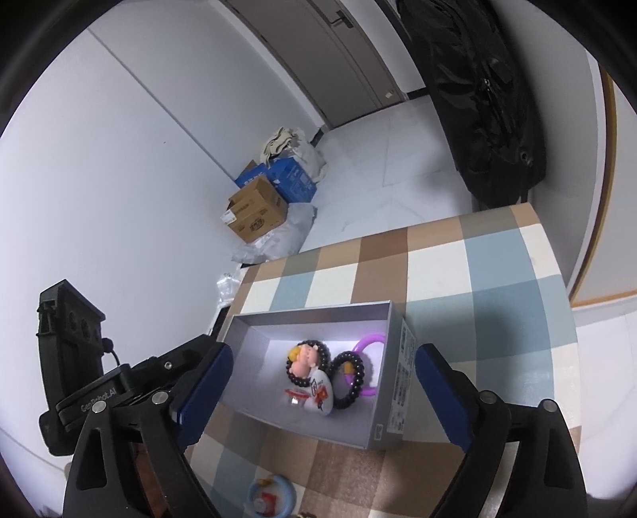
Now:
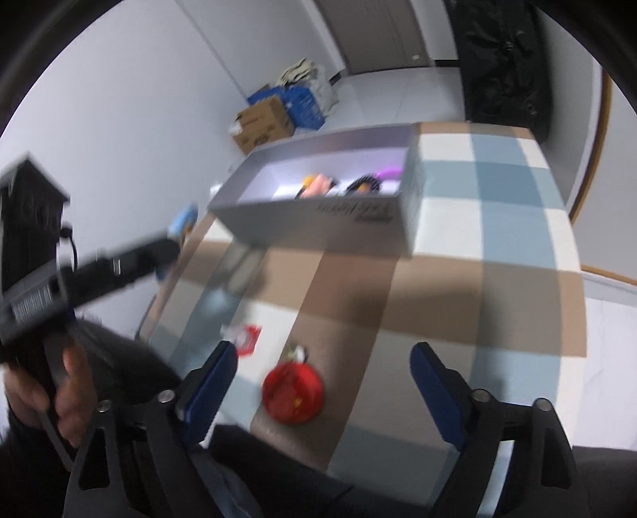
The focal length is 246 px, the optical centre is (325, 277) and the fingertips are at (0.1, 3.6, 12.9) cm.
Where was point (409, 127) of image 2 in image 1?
[387, 306]
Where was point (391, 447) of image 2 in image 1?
out of view
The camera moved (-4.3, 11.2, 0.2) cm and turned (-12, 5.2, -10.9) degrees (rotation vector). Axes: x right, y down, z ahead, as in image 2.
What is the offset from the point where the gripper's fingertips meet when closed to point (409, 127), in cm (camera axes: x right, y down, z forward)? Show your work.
Match in image 1: (387, 306)
Lens distortion: too large to triangulate
Depth by eye ≈ 16.3 cm
Right of the camera ≈ 6.8 cm
Down from the camera ≈ -12.1 cm
Offset = (right, down, depth) - fingertips = (6.8, -12.1, 16.3) - (0.1, 3.6, 12.9) = (6.7, -15.7, 3.4) cm
Between the fingers? no
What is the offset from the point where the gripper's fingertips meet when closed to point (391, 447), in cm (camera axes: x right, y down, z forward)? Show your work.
Match in image 1: out of view, so can't triangulate
Depth by eye ≈ 10.9 cm
Right of the camera ≈ 3.7 cm
Down from the camera ≈ 9.5 cm
Offset = (right, down, depth) - fingertips = (3.7, 9.5, 10.9) - (0.1, 3.6, 12.9) = (3.6, 5.9, -2.0) cm
Between the fingers? no
